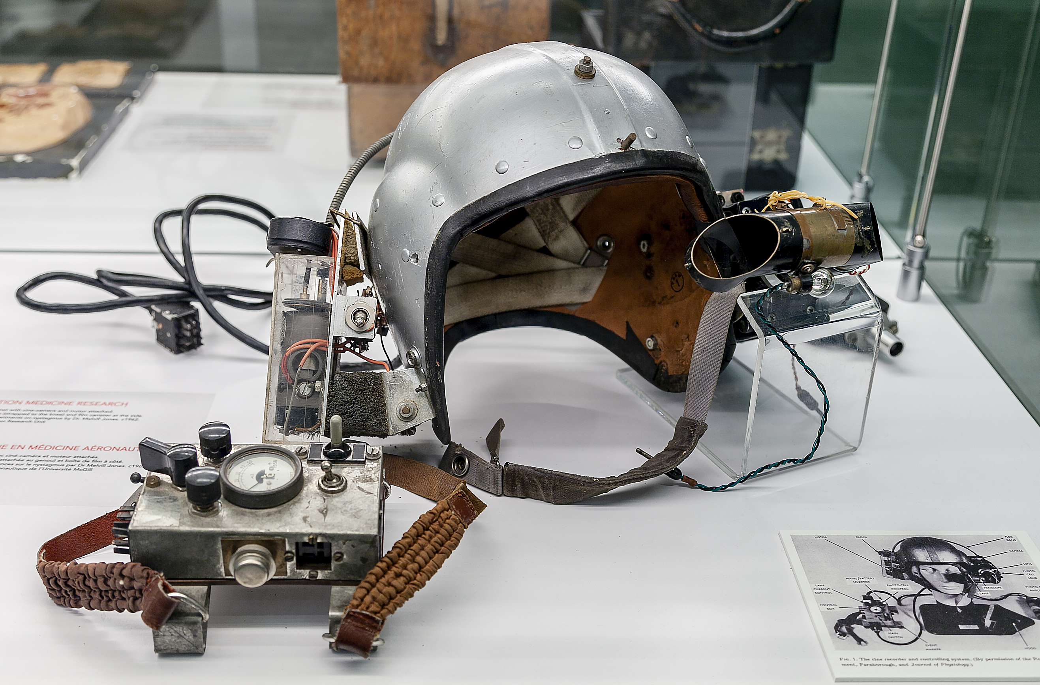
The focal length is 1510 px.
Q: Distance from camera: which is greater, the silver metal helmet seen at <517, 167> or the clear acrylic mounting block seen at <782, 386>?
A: the clear acrylic mounting block
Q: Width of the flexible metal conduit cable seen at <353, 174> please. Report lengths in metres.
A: 0.008 m
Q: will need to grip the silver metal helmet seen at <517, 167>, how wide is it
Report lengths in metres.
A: 0.228 m
